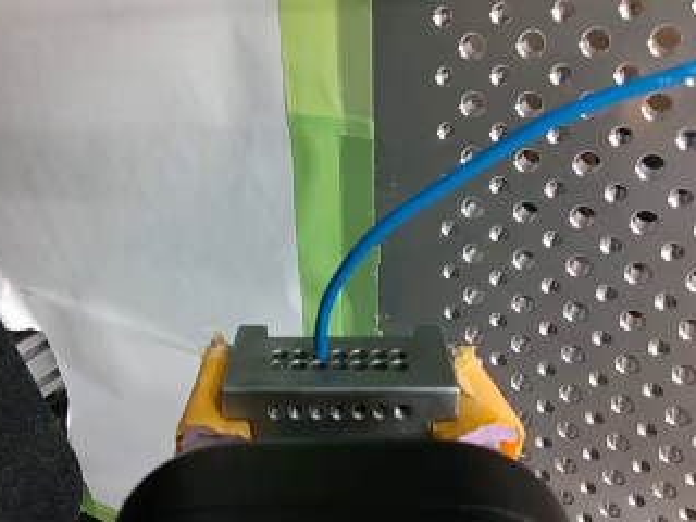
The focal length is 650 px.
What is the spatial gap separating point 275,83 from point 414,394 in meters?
0.196

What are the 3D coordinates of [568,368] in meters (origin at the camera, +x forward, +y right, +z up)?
(0.272, 0.091, -0.044)

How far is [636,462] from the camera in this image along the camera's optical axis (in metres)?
0.279

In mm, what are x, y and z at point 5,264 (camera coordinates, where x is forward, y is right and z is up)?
(478, -253, -2)

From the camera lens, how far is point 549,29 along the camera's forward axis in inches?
8.57

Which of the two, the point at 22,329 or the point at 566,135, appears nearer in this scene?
the point at 566,135

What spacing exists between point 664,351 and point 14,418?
1.567ft

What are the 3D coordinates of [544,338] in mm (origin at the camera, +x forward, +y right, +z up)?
(270, 80, -32)

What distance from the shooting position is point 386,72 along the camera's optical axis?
250 millimetres

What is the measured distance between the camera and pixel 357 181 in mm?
277

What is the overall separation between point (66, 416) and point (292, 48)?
420mm

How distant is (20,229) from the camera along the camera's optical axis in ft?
1.438

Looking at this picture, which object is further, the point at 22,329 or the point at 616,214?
the point at 22,329

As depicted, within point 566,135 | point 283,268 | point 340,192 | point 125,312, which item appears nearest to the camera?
point 566,135

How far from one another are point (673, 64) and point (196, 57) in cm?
18.8

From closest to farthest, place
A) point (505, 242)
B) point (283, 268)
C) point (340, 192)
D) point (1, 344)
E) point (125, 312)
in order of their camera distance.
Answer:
point (505, 242)
point (340, 192)
point (283, 268)
point (125, 312)
point (1, 344)

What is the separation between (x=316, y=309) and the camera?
0.322 meters

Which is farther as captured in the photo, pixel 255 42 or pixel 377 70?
pixel 255 42

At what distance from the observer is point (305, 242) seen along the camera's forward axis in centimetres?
30.6

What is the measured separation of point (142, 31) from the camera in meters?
0.298

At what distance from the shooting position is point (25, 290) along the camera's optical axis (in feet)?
1.597

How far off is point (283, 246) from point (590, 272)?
0.459ft

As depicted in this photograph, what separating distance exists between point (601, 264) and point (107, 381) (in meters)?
0.371
